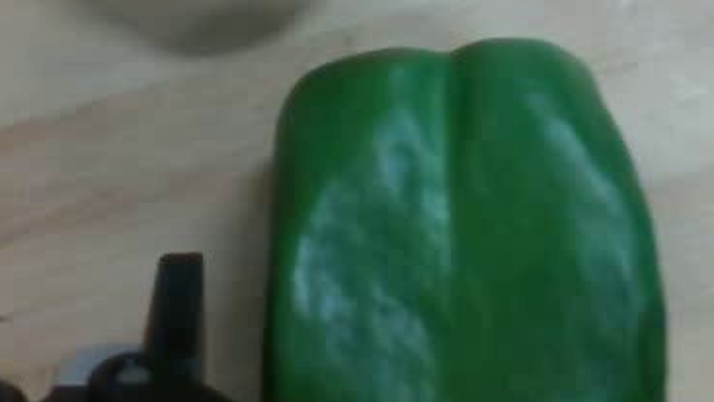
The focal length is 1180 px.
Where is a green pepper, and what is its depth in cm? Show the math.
Location: (469, 321)
Endpoints: (272, 260), (654, 255)
Size in pixels = sqrt((654 - 272)^2 + (260 - 255)^2) = 382 px
Actual size: about 5.7 cm
Distance = focal length * actual size / size in pixels = 1180 * 5.7 / 382 = 17.6 cm
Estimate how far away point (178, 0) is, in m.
0.247
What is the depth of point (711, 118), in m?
0.236
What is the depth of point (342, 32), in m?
0.244
